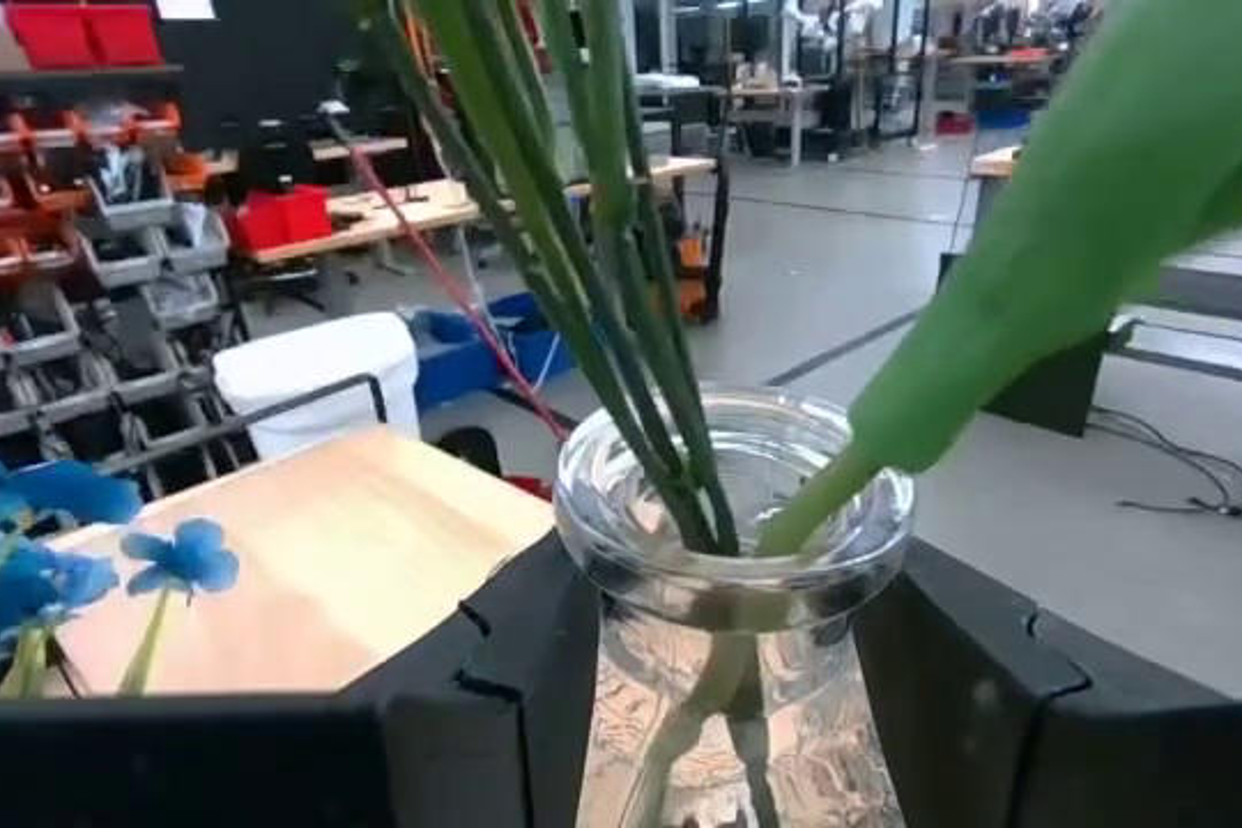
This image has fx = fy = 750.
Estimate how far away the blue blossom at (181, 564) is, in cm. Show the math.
Real span ~ 2.2 cm
Opposite edges: (177, 527), (184, 589)
Apparent span = sqrt((184 - 177)**2 + (589 - 527)**2) = 62 px
Depth = focal length * real span / apparent span = 750 * 2.2 / 62 = 26.6 cm
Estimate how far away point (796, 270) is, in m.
3.999
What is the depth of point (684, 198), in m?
3.366
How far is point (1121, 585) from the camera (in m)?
1.707
